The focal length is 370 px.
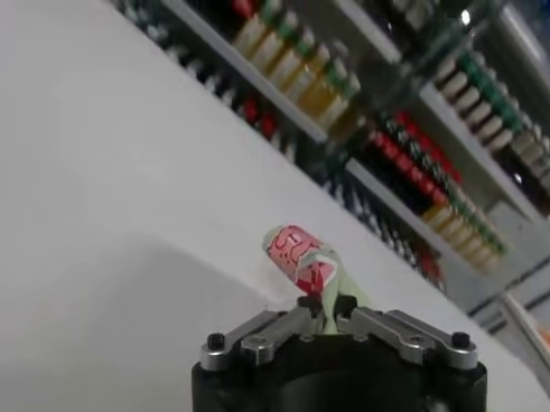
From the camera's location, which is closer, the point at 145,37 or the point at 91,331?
the point at 91,331

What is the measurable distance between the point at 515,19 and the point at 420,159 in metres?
0.55

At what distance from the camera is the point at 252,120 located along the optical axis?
4.271ft

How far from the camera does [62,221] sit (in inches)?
9.08

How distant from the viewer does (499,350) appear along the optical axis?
2.388ft

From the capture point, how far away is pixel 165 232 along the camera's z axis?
28.6 centimetres

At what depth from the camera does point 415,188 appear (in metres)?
1.41

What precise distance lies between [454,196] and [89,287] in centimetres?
147.0

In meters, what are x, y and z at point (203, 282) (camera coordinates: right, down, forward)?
(-0.052, 0.057, 0.278)

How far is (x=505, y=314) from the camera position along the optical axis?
4.517ft

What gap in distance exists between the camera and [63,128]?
0.29 metres

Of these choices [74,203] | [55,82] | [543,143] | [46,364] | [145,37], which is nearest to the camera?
[46,364]

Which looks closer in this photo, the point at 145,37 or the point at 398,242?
the point at 145,37

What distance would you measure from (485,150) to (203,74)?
1.06 meters

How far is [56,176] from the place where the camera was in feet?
0.82

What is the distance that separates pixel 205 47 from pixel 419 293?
1.19 meters

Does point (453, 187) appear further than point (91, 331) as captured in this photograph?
Yes

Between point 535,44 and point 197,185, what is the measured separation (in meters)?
1.42

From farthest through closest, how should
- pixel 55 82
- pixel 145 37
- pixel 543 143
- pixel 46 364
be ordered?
pixel 543 143, pixel 145 37, pixel 55 82, pixel 46 364

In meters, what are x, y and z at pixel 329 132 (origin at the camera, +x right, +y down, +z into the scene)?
(0.195, -0.257, 1.292)

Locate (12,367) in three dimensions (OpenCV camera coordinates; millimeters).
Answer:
(-111, 69, 164)

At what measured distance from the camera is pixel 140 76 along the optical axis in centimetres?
42.8

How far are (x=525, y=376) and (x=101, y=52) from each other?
0.96 meters
